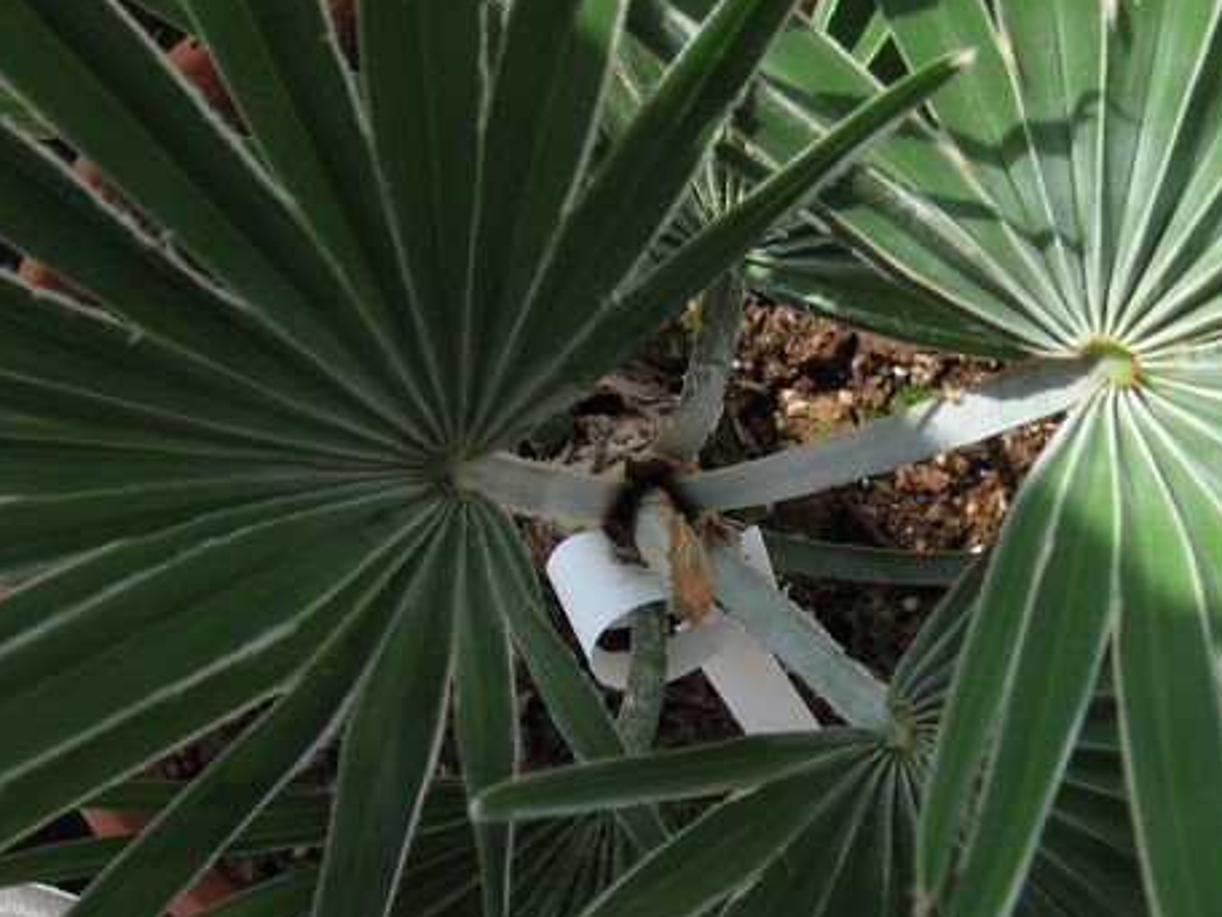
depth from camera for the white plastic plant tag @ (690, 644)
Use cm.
It's roughly 46.7 cm from the lens.
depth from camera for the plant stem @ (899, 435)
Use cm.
It's roughly 41.2 cm from the lens.
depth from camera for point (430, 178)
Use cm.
It's roughly 36.4 cm from the lens.
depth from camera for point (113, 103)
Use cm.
It's roughly 34.5 cm from the lens.
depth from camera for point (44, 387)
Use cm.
It's roughly 36.7 cm from the lens.
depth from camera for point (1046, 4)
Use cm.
It's roughly 38.1 cm from the lens.
